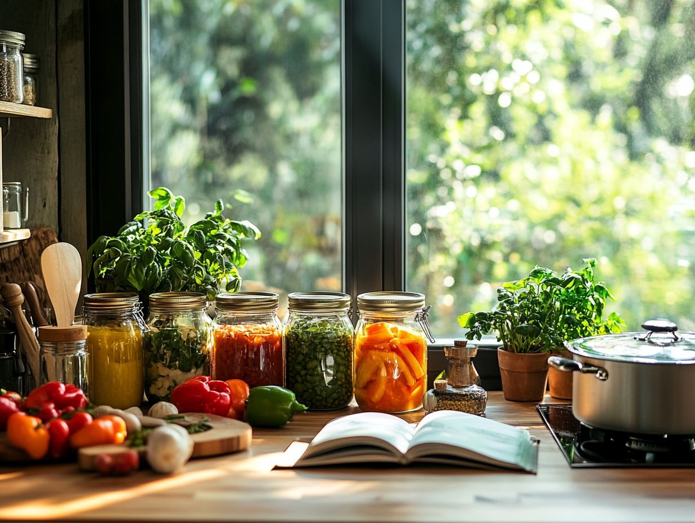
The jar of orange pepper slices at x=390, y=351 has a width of 0.1 m.
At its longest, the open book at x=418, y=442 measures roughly 0.3 m.
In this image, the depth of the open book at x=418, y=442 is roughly 1.4 m.
